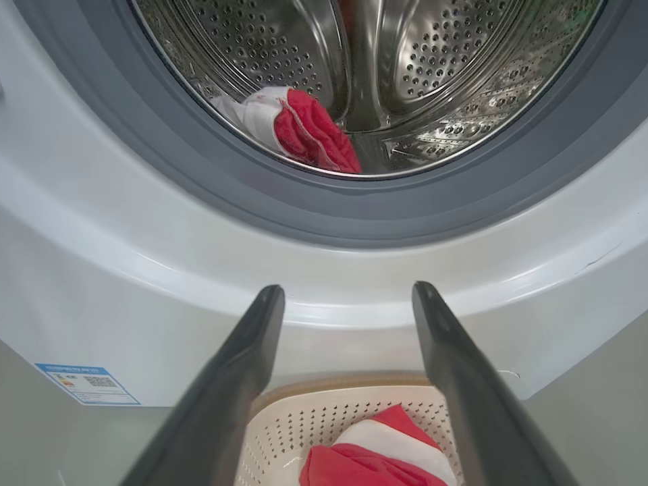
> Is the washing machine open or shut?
The washing machine is open.
> Compute the depth difference, the spot at (133, 393) minus the spot at (50, 25). A rough figure will do.
245 millimetres.
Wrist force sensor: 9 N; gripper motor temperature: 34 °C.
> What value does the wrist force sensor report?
The wrist force sensor reports 9 N.
> What's the depth of the drum @ (440, 82) in this frame? A rough figure will do.
443 millimetres.
> Depth order question: does the spot at (200, 341) come after the spot at (48, 148) going away from the camera? (yes/no)
Yes.
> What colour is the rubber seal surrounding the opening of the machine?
The rubber seal is grey.
> Which has the larger depth value, the spot at (518, 291) or the spot at (577, 47)?
The spot at (518, 291).
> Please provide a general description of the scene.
The camera looks towards the front of a white washing machine with a metal interior, in which a piece of fabric is lying. Below the machine's opening is a perforated basket that also holds fabric. Two dark gripper fingers extend into the view from the lower edge.
